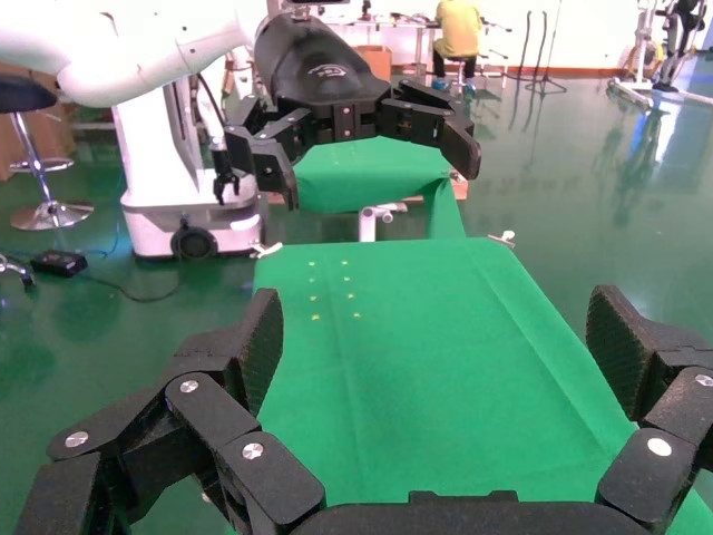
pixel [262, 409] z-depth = 72 centimetres
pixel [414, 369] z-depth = 77 centimetres
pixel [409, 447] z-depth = 64 centimetres
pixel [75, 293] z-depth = 196 centimetres
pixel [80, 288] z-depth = 200 centimetres
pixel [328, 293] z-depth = 96 centimetres
